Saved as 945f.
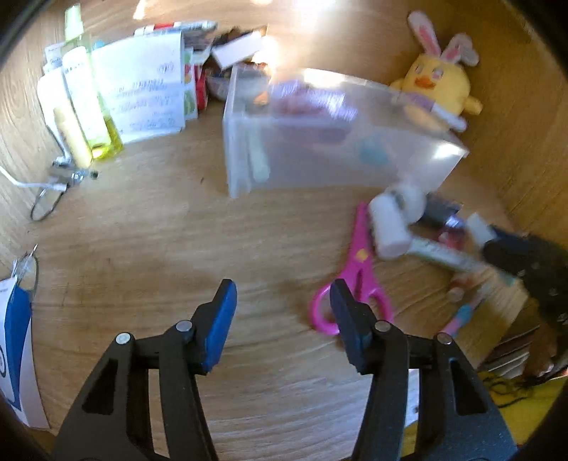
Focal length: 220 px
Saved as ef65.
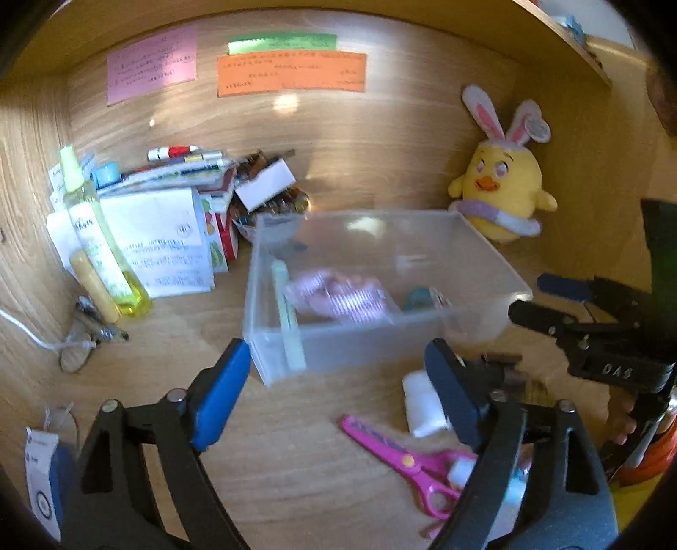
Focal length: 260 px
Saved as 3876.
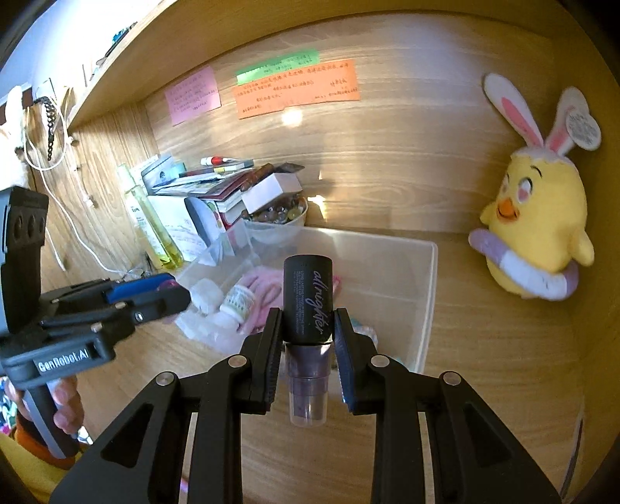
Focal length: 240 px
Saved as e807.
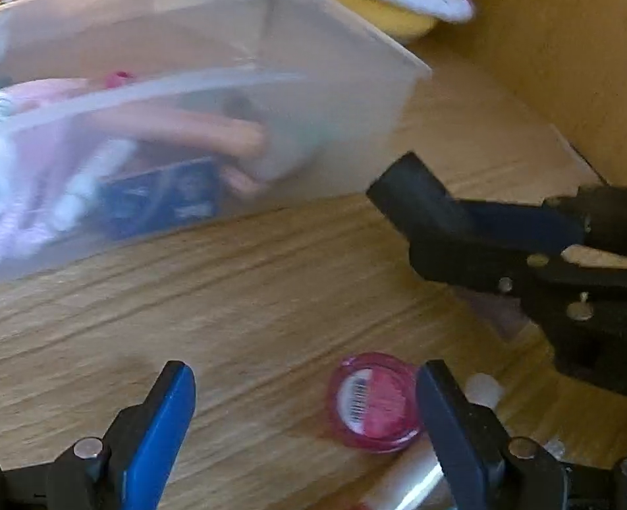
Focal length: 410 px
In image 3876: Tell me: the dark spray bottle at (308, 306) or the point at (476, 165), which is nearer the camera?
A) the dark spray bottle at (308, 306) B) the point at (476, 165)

A

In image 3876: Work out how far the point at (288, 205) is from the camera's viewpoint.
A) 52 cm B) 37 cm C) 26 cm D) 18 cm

B

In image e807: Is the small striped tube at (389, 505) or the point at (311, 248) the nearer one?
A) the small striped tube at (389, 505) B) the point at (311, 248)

A

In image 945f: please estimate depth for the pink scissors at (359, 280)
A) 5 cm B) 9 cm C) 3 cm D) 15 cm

D

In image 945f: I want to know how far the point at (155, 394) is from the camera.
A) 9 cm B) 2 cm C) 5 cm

A

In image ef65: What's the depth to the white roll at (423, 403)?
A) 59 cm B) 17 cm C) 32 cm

B

